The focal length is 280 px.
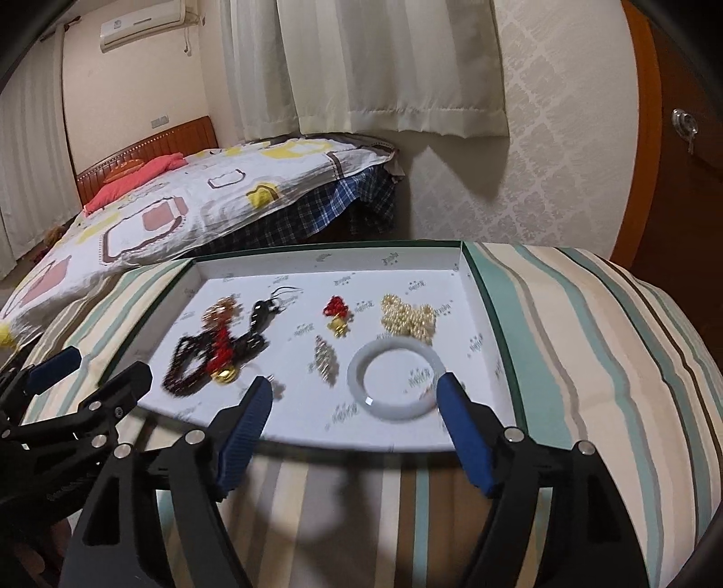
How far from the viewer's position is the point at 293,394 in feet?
0.629

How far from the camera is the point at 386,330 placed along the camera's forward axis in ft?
0.755

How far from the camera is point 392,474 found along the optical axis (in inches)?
5.59

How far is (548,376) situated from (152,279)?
52.3cm

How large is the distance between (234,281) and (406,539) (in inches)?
12.36

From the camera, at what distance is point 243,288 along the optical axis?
302 millimetres

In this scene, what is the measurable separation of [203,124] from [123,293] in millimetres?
2467

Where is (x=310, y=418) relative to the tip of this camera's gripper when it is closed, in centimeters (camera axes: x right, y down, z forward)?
(-2.9, 3.7, 4.7)

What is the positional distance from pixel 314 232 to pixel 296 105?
2.231 ft

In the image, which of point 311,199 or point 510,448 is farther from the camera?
point 311,199

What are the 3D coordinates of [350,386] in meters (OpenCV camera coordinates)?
(-0.001, 0.054, 0.188)

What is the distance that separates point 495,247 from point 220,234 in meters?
0.580

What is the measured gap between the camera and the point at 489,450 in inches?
2.60

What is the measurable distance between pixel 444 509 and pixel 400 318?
0.474 feet

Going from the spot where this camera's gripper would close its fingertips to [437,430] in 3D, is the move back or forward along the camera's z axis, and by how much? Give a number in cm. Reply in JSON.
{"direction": "forward", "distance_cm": 2.9}

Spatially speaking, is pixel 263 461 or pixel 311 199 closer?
pixel 263 461

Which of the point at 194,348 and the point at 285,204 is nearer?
the point at 194,348

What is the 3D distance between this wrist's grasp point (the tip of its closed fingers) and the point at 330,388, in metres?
0.069

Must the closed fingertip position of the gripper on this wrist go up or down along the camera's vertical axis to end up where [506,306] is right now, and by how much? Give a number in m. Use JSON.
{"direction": "up", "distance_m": 0.039}

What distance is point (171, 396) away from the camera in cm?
19.3

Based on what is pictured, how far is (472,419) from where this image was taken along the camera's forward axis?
80mm

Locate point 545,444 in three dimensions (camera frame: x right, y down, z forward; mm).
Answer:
(130, 90, 135)

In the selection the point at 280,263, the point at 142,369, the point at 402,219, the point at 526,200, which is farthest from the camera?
the point at 402,219

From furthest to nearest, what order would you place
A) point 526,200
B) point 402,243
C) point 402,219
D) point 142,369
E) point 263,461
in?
point 402,219 > point 526,200 > point 402,243 > point 263,461 > point 142,369

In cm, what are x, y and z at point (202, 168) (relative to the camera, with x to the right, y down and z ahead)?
(-65.6, -61.7, 96.6)

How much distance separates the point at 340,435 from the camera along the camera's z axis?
6.48 inches

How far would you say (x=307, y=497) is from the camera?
135 millimetres
